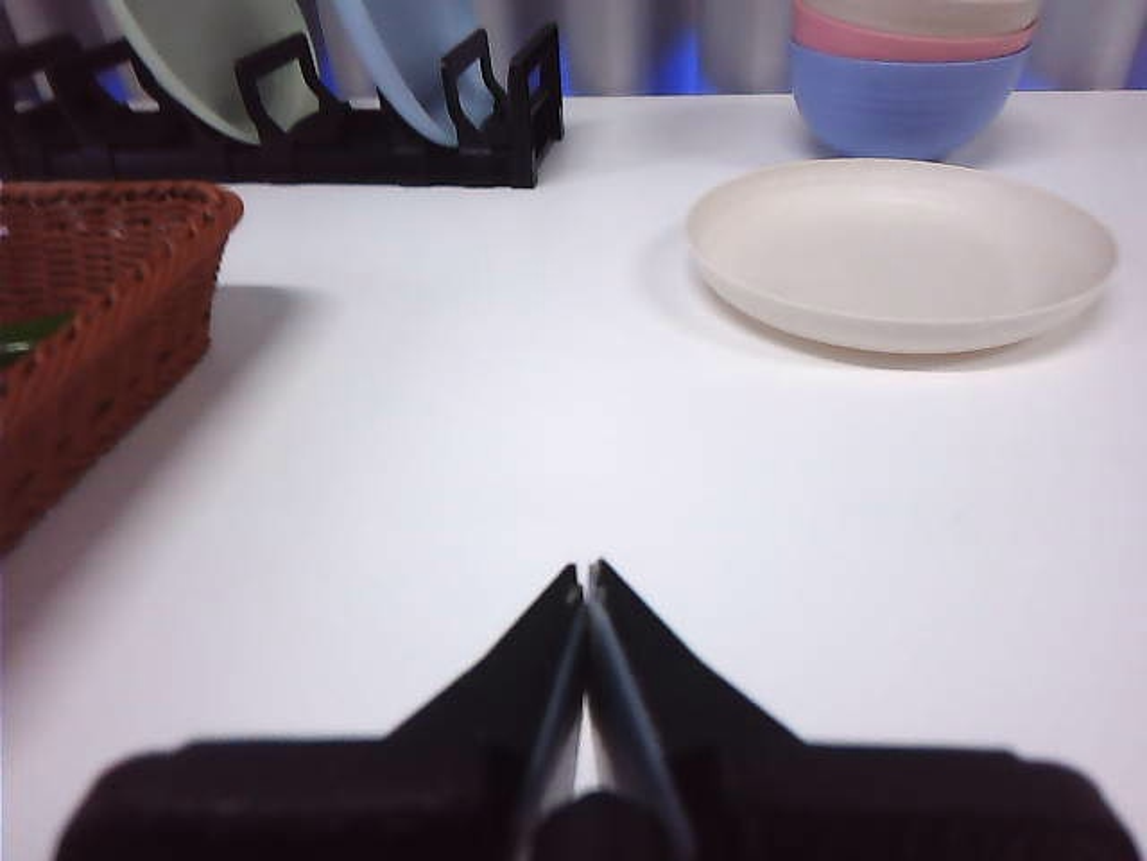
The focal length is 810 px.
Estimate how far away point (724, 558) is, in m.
0.265
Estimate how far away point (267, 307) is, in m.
0.426
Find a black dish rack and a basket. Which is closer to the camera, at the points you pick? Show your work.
Black dish rack: pixel (74, 135), depth ≈ 60.9 cm
Basket: pixel (90, 393), depth ≈ 29.8 cm
Depths: 29.8 < 60.9
Closer: basket
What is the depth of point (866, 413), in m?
0.326
